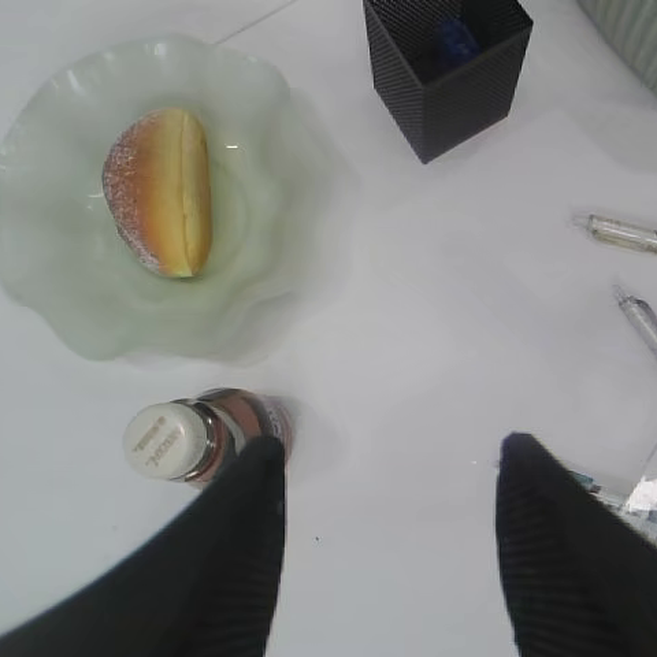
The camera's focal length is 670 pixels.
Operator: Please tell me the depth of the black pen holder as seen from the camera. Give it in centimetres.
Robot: 38.8 centimetres
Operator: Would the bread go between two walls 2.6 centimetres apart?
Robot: no
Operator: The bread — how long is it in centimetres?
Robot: 10.6 centimetres
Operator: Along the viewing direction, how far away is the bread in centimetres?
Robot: 41.9 centimetres
